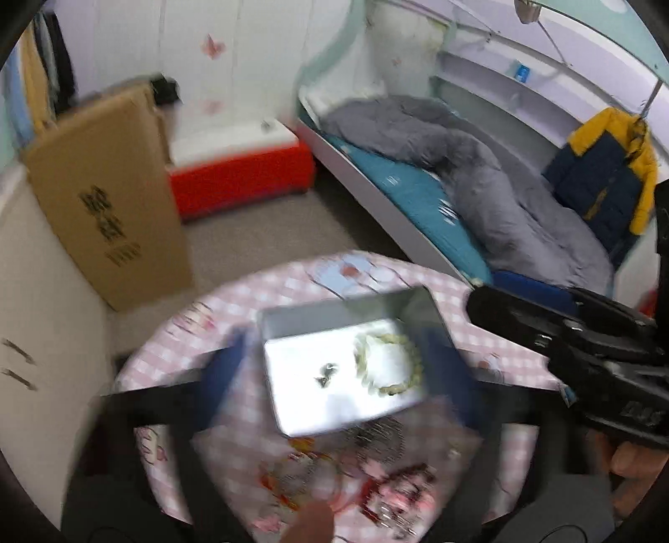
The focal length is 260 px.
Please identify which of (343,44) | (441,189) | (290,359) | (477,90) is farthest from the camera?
(477,90)

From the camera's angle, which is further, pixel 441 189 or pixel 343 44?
pixel 343 44

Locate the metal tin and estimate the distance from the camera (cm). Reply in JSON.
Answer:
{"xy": [347, 359], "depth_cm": 22.7}

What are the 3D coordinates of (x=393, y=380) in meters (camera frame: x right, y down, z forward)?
(0.053, 0.116, 0.220)

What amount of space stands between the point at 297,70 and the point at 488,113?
4.399 ft

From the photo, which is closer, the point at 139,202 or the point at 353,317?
the point at 353,317

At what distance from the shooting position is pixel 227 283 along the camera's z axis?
3.484 feet

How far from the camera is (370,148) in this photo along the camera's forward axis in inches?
43.80

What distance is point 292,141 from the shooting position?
1214 millimetres

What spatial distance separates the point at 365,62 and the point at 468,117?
88.9 centimetres

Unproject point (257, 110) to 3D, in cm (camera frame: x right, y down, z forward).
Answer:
(-46.0, -85.5, 127.4)

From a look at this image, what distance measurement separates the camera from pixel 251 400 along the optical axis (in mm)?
192

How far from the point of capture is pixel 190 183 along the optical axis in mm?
1024

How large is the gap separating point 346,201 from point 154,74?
4.418ft

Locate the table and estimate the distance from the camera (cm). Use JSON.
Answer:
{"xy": [501, 355], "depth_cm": 25.1}

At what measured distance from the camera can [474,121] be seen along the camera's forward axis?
155.5 cm

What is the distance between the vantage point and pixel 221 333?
0.743ft

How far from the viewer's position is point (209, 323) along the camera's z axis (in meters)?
0.231

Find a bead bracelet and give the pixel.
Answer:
[393, 364]

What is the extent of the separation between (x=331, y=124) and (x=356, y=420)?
1.278 m
